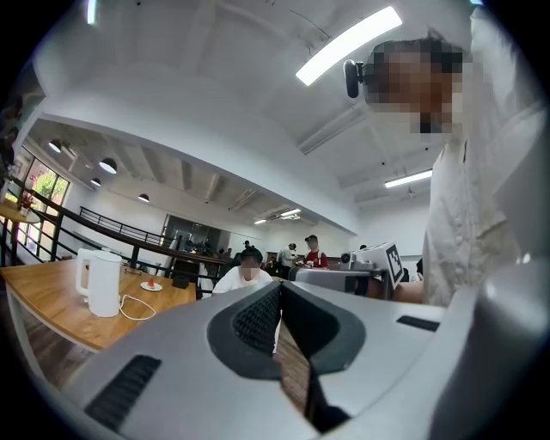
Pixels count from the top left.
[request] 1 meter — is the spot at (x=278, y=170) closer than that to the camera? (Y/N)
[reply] N
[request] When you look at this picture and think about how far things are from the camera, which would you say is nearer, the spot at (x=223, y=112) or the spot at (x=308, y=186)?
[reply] The spot at (x=223, y=112)
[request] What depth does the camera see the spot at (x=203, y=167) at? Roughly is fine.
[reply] 1.6 meters
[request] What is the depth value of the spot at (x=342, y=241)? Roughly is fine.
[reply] 4.1 meters
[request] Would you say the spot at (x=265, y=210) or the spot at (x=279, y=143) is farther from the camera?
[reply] The spot at (x=265, y=210)
